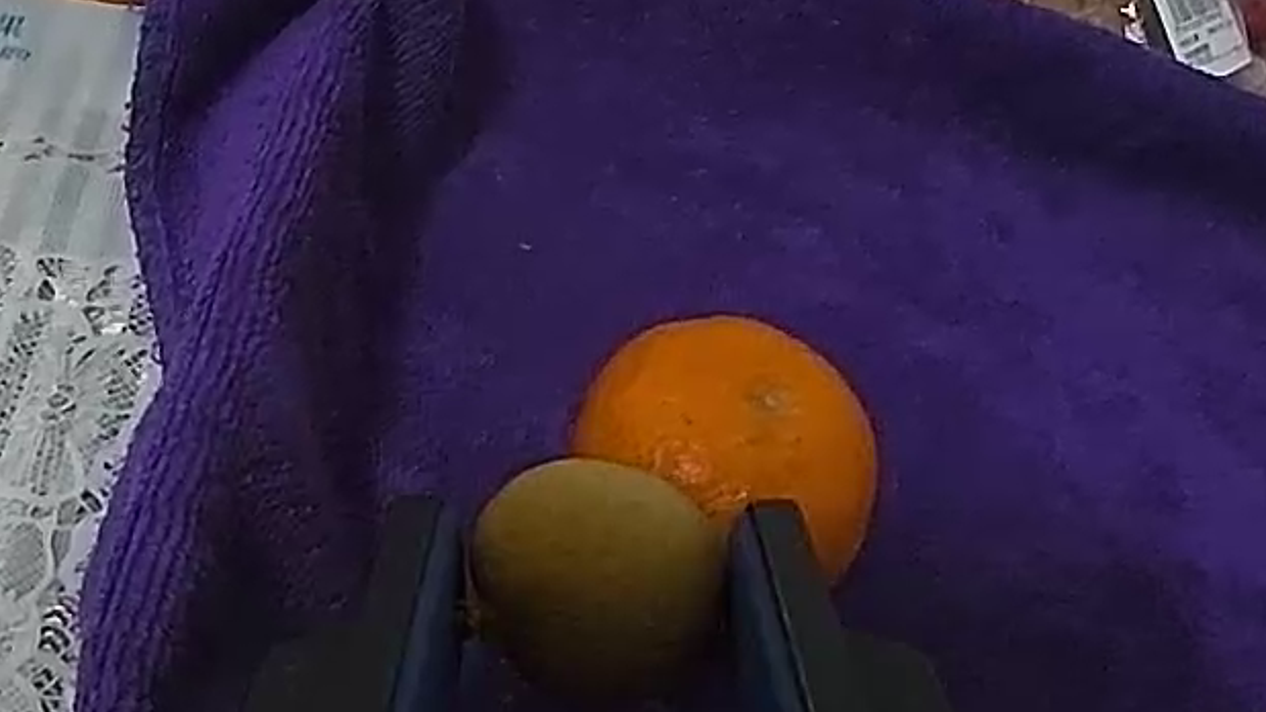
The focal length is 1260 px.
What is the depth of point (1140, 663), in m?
0.174
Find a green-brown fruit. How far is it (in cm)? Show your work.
Pixel: (594, 555)
Endpoints: (597, 461), (597, 698)
Apparent span = 698 - 461 = 237 px
Real span: about 2.3 cm
Depth = focal length * real span / apparent span = 1260 * 2.3 / 237 = 12.2 cm
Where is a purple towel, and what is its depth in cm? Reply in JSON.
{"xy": [1230, 408], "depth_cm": 22.7}
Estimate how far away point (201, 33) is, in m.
0.170
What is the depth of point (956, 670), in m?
0.165
